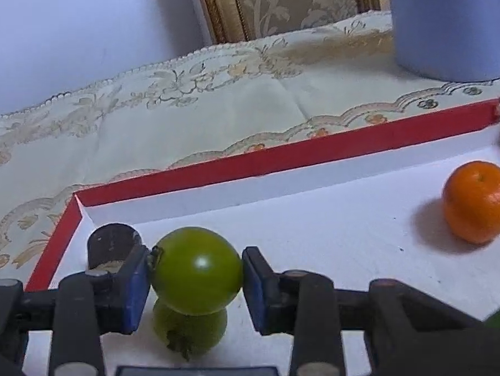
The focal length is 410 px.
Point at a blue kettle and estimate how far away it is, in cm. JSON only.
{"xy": [460, 1], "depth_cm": 29.5}
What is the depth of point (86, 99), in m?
0.563
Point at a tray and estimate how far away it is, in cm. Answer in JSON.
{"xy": [349, 205], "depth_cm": 23.7}
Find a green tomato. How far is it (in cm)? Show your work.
Location: (195, 270)
Edge pixels: (164, 302), (225, 240)
Size in the image = √((225 - 164)² + (302 - 240)²) = 87 px
Physical size ≈ 3.0 cm
Depth = focal length × physical size / size in the image = 410 × 3.0 / 87 = 14.1 cm
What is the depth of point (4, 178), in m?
0.426
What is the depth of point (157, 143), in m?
0.390
